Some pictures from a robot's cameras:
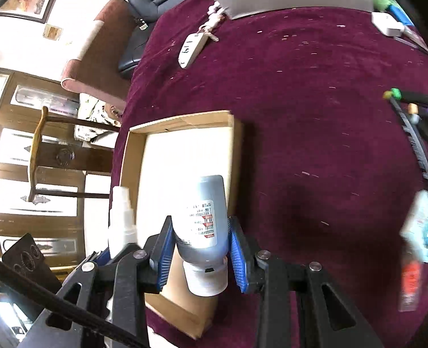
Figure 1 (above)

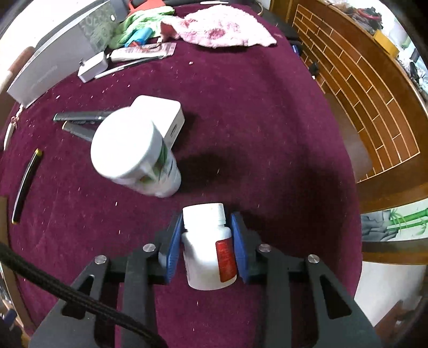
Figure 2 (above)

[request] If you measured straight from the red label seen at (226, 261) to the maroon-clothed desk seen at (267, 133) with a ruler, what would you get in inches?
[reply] 5
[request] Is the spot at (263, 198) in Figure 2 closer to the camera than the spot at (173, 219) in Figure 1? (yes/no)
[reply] no
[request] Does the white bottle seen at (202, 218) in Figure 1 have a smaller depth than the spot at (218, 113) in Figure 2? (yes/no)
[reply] yes
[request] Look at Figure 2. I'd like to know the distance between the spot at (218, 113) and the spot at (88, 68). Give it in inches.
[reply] 9
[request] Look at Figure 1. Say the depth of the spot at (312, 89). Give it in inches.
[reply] 6
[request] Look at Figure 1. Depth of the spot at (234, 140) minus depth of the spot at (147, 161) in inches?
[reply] -4
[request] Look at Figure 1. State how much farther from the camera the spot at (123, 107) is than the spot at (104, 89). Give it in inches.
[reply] 11
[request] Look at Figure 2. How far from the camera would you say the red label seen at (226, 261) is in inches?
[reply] 4
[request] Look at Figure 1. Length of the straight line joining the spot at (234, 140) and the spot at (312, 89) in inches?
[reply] 4
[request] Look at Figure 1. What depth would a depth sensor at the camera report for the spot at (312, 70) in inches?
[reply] 6
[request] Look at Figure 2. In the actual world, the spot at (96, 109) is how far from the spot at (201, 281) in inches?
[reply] 9
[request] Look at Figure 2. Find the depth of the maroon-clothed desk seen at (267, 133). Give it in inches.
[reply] 6
